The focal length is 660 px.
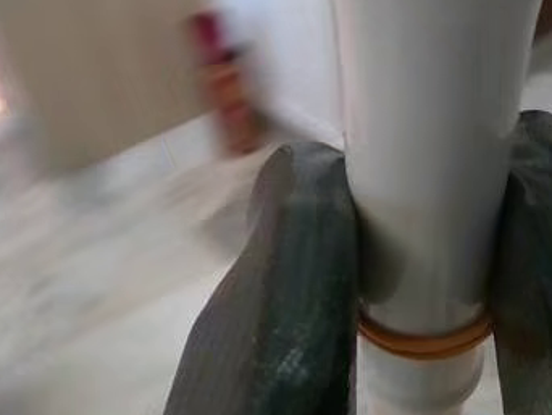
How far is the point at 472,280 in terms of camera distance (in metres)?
0.084

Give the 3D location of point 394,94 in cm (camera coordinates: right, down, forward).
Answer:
(1.2, -1.2, 6.8)

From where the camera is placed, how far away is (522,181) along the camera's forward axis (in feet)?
0.246

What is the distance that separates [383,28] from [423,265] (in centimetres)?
3.3

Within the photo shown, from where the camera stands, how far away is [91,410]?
102.9 centimetres

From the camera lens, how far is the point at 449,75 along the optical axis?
0.063 m

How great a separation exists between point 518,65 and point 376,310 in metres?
0.039

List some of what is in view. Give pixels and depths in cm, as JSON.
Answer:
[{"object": "broom handle", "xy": [433, 78], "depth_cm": 6.4}]

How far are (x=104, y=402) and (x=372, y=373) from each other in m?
1.000

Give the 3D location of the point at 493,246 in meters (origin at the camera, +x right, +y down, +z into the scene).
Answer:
(0.027, 0.005, 0.082)

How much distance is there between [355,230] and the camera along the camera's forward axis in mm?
80

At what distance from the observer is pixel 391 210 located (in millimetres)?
80

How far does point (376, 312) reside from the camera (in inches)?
3.58

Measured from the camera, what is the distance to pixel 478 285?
3.38 inches
